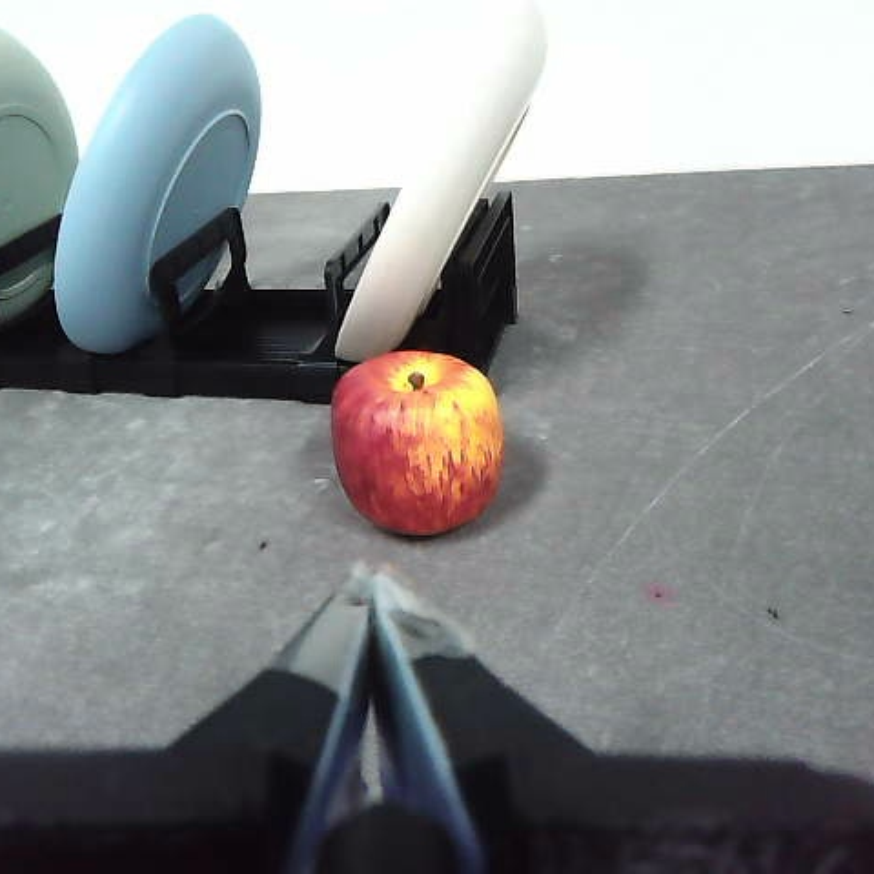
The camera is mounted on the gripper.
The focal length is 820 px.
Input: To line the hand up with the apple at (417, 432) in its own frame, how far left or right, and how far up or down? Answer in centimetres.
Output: right 1.7 / down 3.7
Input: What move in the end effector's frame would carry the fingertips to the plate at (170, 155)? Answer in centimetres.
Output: left 9.7 / up 5.4 / forward 30.4
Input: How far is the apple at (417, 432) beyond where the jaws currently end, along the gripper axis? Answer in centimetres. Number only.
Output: 16.8
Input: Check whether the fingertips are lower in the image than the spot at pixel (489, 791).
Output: no
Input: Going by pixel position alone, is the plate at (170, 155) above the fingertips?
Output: yes
